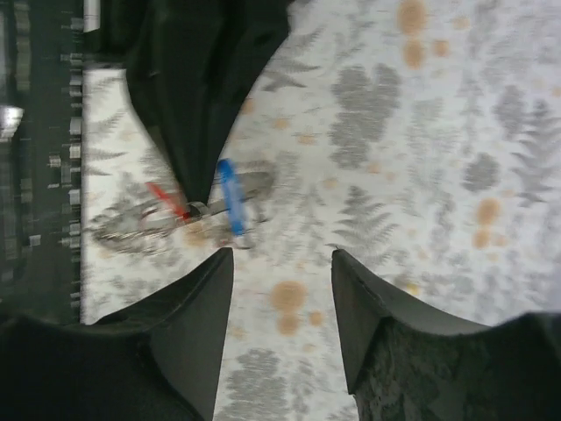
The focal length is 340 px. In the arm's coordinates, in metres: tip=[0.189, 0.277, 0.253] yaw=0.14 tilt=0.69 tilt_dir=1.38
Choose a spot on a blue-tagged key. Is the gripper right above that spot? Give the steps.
Blue-tagged key: pixel (226, 177)
Going straight down, the gripper lands at: (227, 183)
Error right in the image ~ -0.017 m
Error up in the image ~ 0.028 m
Image right, in the arm's axes = (cos(yaw), sin(yaw)) = (cos(0.14), sin(0.14)) = (0.990, 0.140)
Image up, in the arm's axes = (-sin(yaw), cos(yaw)) = (-0.140, 0.990)
Move = error right * image right + error up * image up = -0.017 * (0.990, 0.140) + 0.028 * (-0.140, 0.990) = (-0.021, 0.025) m
Target = tip + move = (0.189, 0.277) + (-0.021, 0.025) = (0.168, 0.302) m
Distance to move = sqrt((-0.021)**2 + 0.025**2) = 0.033 m
Lined up (within 0.02 m)? 0.033 >= 0.02, so no
